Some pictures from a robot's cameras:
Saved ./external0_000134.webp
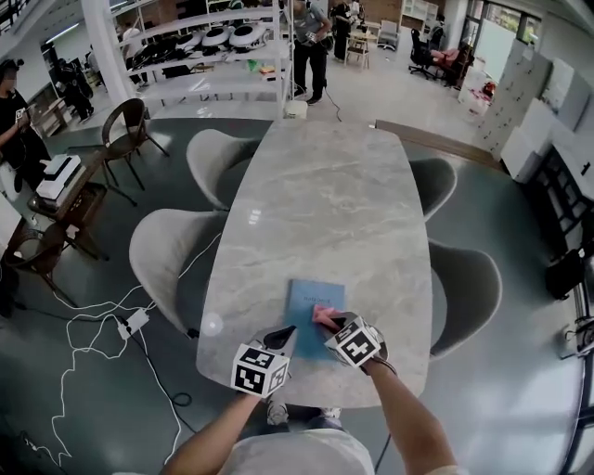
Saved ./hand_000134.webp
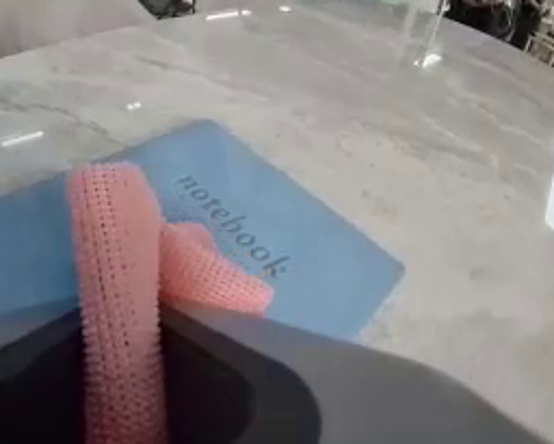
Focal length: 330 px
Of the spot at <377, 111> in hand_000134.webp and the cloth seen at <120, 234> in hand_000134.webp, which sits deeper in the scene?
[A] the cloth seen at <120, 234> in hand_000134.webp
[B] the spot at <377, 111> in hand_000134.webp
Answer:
B
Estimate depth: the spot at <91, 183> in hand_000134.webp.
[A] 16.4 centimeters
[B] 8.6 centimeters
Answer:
B
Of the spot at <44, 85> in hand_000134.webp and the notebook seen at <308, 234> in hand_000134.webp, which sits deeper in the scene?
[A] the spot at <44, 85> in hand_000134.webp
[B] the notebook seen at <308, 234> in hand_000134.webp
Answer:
A
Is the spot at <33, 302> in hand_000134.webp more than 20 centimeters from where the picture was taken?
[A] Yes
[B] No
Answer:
B
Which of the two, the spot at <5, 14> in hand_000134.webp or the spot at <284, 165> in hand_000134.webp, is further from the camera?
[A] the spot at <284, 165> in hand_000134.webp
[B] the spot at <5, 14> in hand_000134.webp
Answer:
B
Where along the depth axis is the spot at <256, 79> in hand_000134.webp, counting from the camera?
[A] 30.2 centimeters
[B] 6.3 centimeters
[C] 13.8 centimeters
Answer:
A
